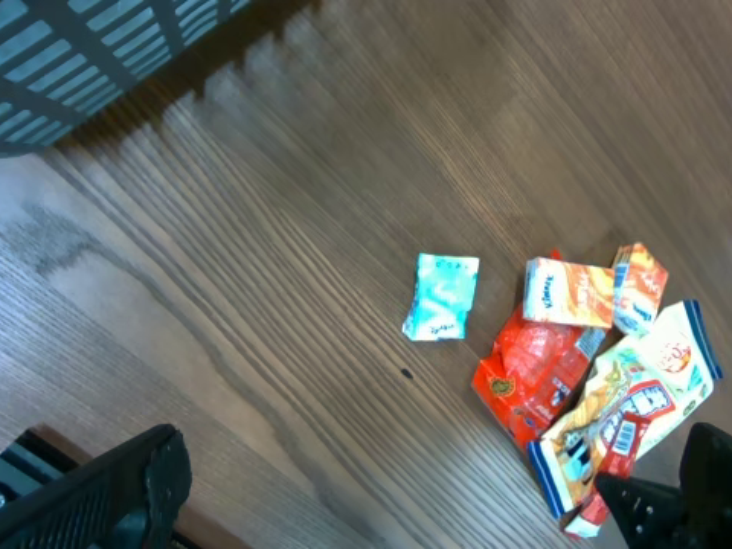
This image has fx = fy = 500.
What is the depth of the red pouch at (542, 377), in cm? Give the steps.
True size ≈ 8.3 cm
Edge pixels: (493, 347), (569, 394)
Apparent size = sqrt((569 - 493)^2 + (394 - 347)^2) = 89 px
Distance from the camera = focal length * true size / apparent size = 500 * 8.3 / 89 = 46.6 cm
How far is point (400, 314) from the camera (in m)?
0.42
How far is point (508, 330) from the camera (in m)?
0.44
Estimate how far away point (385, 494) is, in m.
0.44
